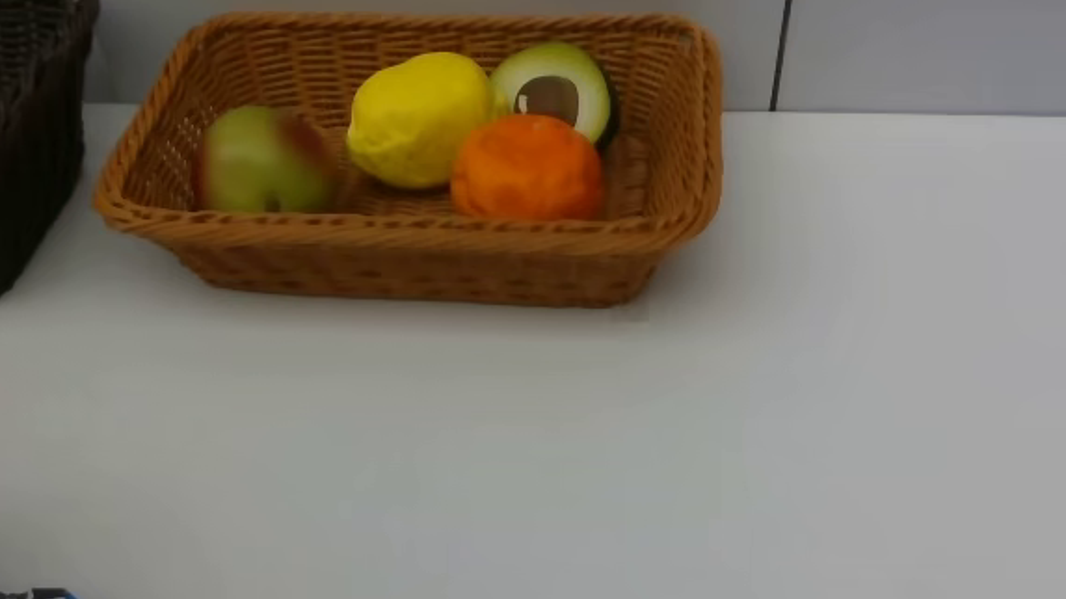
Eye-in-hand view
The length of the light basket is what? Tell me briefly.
Approximately 11.6 inches.
